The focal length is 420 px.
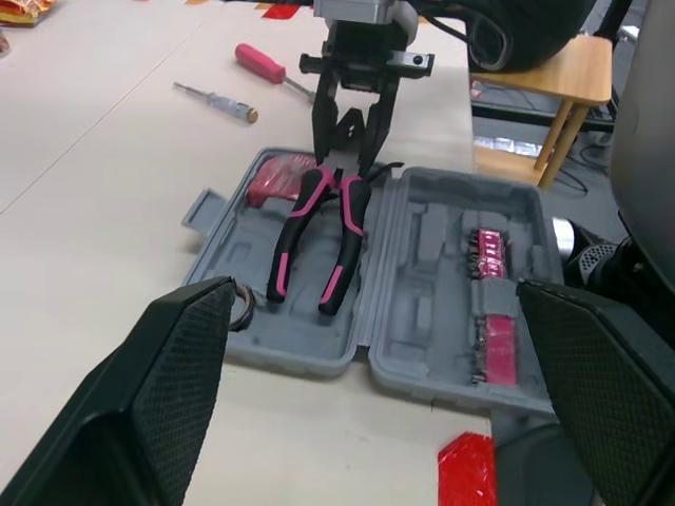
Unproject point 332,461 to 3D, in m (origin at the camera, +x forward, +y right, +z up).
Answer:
(0.204, -0.004, -0.103)

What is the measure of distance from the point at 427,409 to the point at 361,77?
24.0 cm

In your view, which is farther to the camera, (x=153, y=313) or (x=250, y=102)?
(x=250, y=102)

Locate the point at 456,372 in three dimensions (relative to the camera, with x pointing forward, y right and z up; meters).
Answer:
(0.235, 0.065, -0.068)

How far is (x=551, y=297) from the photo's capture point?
0.09 m

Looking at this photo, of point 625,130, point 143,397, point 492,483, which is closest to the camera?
point 143,397

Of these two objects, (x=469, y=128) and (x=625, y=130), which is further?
(x=469, y=128)

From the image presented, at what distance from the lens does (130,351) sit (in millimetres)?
64

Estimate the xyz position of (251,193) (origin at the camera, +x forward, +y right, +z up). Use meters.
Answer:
(0.328, -0.070, 0.046)

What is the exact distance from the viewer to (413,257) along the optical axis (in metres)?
0.29

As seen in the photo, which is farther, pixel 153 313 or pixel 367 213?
pixel 367 213

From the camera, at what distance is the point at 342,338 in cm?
24.6

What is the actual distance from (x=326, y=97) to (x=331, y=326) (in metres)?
0.18

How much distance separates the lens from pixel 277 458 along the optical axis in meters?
0.20

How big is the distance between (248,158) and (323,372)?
0.23 m

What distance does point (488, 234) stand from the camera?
306mm

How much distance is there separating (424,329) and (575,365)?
6.99 inches

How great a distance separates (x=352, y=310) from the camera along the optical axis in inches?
10.28

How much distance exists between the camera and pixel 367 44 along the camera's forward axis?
0.999 ft

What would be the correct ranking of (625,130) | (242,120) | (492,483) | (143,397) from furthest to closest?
(242,120) > (625,130) > (492,483) > (143,397)

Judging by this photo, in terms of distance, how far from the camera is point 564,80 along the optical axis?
99.6cm

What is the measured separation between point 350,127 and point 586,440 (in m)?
0.34

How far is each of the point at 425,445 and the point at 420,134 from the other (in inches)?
11.94
